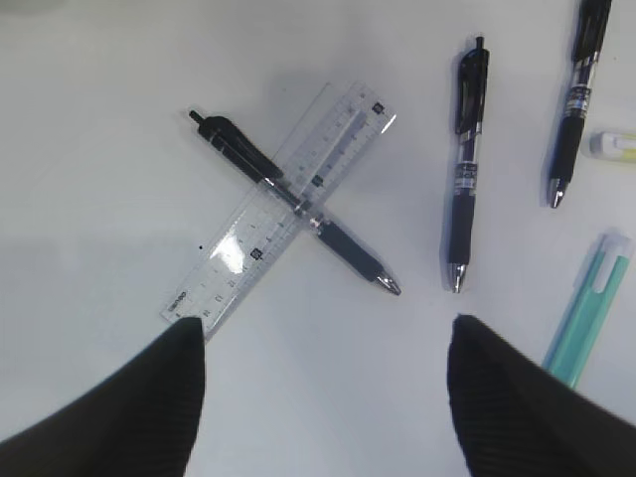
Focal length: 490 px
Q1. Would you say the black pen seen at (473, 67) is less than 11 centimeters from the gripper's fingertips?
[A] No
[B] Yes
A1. [A]

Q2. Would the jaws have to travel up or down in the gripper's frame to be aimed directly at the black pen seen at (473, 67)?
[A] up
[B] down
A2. [A]

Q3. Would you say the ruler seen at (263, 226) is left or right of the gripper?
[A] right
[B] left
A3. [B]

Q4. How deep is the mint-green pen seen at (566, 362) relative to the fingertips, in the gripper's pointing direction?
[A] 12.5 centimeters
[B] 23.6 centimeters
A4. [A]

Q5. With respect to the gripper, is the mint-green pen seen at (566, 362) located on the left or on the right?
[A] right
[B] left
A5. [A]

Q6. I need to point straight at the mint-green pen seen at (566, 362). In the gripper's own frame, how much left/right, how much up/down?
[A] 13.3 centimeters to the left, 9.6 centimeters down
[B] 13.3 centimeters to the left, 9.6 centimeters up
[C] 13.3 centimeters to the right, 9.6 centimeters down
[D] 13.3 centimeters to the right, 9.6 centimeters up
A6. [C]

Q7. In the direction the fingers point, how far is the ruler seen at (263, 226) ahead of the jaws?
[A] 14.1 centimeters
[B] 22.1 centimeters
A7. [A]

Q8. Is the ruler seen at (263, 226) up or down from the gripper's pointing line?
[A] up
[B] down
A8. [B]

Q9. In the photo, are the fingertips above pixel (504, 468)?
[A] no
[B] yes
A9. [B]

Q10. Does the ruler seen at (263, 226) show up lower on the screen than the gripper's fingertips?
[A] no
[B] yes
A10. [A]

